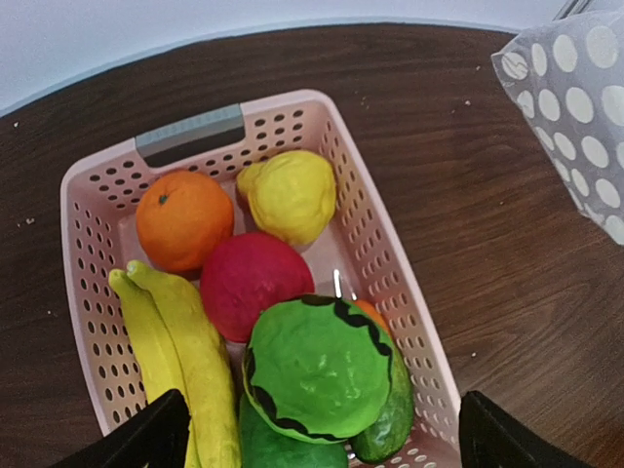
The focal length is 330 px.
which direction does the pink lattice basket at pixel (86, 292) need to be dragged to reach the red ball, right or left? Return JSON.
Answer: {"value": "right"}
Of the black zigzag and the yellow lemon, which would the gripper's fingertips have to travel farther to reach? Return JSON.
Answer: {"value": "yellow lemon"}
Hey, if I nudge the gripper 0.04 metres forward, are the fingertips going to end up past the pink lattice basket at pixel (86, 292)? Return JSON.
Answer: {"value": false}
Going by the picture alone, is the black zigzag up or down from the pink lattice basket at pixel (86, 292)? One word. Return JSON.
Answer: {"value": "down"}
